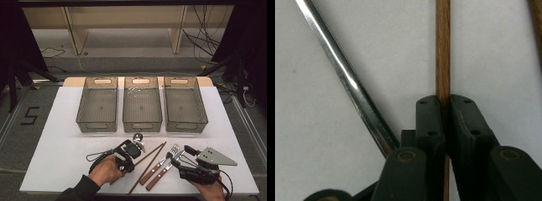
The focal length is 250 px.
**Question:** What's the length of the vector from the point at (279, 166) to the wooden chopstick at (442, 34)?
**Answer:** 9.3 centimeters.

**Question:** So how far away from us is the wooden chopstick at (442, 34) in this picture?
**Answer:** 10.1 centimeters.

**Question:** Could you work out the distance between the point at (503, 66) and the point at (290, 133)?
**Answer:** 9.8 centimeters.

